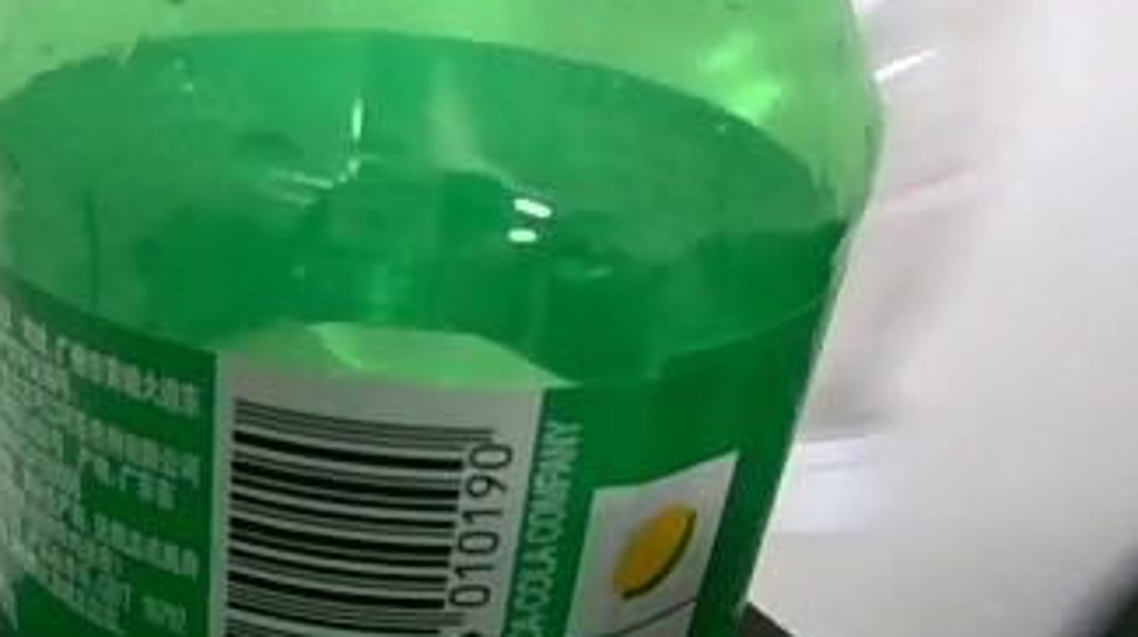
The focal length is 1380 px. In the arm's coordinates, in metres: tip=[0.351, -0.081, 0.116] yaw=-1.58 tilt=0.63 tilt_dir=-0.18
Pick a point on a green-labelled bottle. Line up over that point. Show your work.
Green-labelled bottle: at (411, 106)
Where the gripper would land: (340, 573)
Offset right in the image ~ -0.001 m
Offset up in the image ~ 0.053 m
Image right, in the arm's axes = (cos(yaw), sin(yaw)) = (cos(-1.58), sin(-1.58)) = (-0.009, -1.000)
Image up, in the arm's axes = (-sin(yaw), cos(yaw)) = (1.000, -0.009)
Move = offset right * image right + offset up * image up = -0.001 * (-0.009, -1.000) + 0.053 * (1.000, -0.009) = (0.053, 0.001) m
Target = tip + move = (0.351, -0.081) + (0.053, 0.001) = (0.404, -0.080) m
Length of the move = sqrt(0.053**2 + 0.001**2) = 0.053 m
Lined up already (within 0.02 m)? 0.053 >= 0.02, so no
